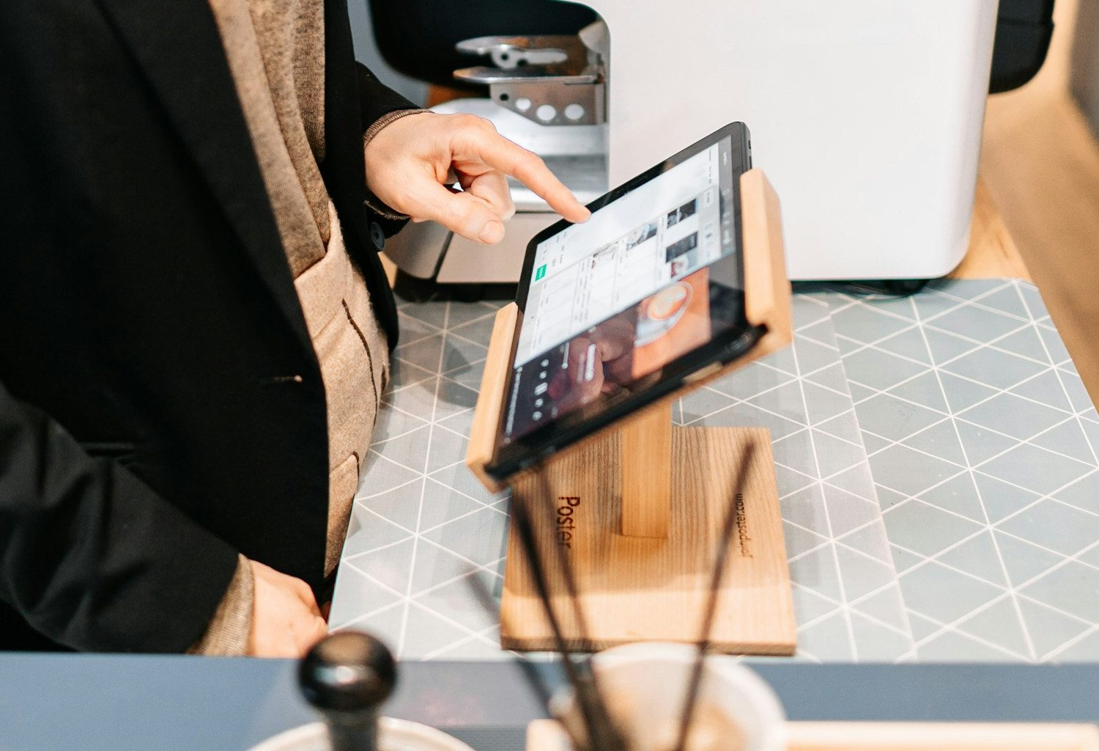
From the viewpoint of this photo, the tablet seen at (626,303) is 987 mm away.
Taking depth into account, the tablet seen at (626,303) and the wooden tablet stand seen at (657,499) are 141 mm apart.
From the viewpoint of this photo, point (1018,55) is 1454 mm away.
